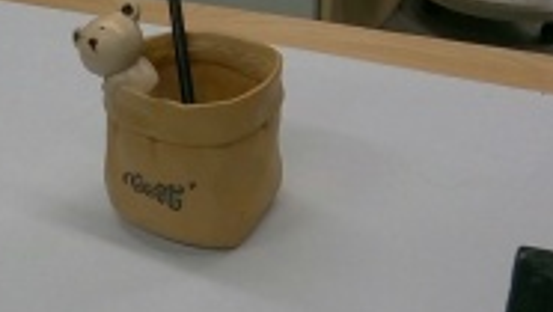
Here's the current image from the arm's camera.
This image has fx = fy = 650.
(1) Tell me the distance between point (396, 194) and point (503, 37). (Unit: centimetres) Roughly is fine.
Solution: The distance is about 170 centimetres.
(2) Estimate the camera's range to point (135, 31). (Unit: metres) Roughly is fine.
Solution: Somewhere near 0.26 metres.
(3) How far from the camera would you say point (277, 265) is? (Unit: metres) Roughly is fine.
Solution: Close to 0.29 metres.
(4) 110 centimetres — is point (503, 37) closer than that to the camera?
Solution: no
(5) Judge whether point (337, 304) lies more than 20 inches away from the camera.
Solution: no
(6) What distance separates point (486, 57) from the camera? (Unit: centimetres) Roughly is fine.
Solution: Depth: 50 centimetres.
